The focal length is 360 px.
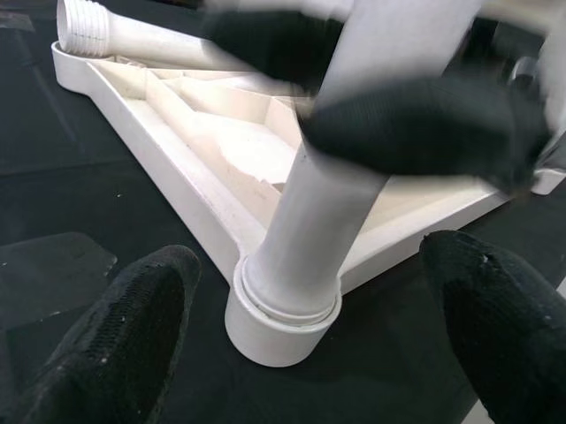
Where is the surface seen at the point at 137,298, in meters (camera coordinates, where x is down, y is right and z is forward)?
(0.017, -0.029, 0.070)

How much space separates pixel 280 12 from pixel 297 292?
0.110m

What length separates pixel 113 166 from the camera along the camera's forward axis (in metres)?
0.267

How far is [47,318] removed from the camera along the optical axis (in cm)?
16.4

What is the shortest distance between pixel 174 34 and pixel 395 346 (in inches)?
15.02

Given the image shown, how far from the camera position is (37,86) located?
331mm

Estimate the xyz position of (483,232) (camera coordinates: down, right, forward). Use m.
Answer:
(0.019, 0.190, 0.334)

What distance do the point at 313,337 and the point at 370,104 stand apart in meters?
0.122

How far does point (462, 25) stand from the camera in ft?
0.291

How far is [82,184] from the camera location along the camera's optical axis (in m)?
0.242

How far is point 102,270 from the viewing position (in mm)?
192

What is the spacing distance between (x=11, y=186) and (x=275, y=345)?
195mm

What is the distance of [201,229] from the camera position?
0.715 ft

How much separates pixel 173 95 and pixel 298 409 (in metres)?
0.282

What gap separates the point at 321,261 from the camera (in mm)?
147

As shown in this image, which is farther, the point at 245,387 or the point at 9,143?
the point at 9,143

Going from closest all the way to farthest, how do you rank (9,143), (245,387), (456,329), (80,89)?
(456,329), (245,387), (9,143), (80,89)

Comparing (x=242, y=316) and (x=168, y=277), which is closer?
(x=168, y=277)

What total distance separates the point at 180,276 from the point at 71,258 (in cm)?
14.2

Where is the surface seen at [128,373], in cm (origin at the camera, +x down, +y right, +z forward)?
(2.8, -2.7, 6.2)

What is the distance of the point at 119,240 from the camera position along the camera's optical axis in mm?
212

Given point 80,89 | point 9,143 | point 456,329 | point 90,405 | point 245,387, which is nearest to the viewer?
point 90,405
